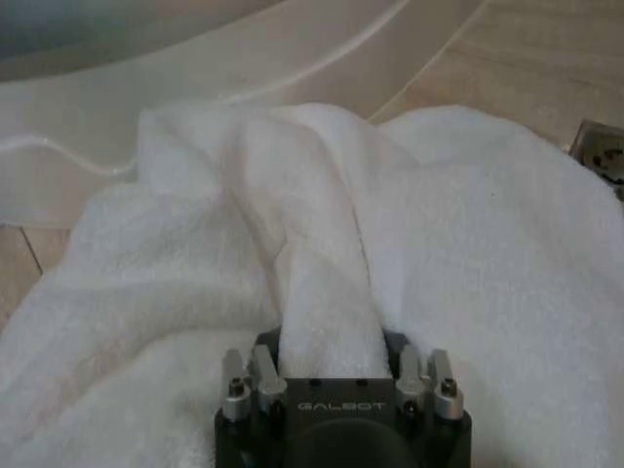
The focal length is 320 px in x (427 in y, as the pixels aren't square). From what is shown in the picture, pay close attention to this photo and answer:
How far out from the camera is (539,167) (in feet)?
0.74

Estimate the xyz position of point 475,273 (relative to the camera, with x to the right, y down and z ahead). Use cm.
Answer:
(9.1, 1.6, 18.1)

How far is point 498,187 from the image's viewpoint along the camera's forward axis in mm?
215

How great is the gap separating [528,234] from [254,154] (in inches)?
8.06

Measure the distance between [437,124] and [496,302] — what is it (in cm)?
17.3

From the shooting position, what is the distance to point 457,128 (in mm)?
292

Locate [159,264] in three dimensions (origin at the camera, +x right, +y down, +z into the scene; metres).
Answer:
(-0.089, 0.012, 0.179)

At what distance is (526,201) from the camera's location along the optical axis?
209 millimetres

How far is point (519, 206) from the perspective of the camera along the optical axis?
0.677 feet

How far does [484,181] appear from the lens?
0.713 ft

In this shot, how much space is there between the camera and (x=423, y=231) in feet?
0.66

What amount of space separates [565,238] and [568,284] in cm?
3.2

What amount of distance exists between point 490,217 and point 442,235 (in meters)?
0.03

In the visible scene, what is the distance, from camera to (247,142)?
28.0cm

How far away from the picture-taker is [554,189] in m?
0.21

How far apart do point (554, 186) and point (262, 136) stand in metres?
0.22

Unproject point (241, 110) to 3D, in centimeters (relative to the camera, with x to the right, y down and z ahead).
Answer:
(-6.9, -8.7, 29.2)
